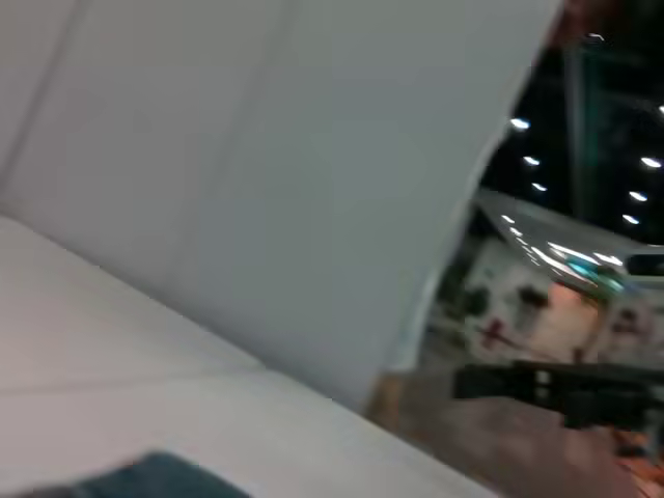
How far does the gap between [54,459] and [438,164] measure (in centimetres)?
63.5

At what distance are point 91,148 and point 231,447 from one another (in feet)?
2.373

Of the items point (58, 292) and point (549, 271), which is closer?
point (58, 292)

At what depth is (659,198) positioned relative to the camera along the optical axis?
5081 mm

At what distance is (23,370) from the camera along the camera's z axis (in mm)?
528

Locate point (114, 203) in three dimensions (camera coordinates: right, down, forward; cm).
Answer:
(-35.4, -8.4, 106.9)

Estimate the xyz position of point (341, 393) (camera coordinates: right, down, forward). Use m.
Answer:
(0.024, 0.198, 0.893)

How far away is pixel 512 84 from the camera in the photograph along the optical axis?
2.849 feet

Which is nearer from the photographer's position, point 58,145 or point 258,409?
point 258,409

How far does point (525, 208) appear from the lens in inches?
212.23

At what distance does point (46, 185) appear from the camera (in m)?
1.117

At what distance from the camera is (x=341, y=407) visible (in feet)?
2.672

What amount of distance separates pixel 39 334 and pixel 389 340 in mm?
452

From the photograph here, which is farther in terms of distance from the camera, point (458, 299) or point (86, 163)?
point (458, 299)

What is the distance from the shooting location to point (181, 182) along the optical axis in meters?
1.029

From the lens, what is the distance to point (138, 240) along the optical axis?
3.423ft

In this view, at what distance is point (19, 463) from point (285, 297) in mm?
563

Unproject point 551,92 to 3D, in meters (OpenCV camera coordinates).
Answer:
(1.875, -1.335, 5.277)

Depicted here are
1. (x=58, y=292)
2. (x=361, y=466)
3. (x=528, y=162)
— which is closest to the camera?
(x=361, y=466)

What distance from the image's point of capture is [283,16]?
1000mm

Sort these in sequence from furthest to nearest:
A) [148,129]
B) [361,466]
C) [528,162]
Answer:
[528,162], [148,129], [361,466]

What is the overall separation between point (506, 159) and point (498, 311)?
1404mm

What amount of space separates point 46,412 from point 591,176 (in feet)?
17.628
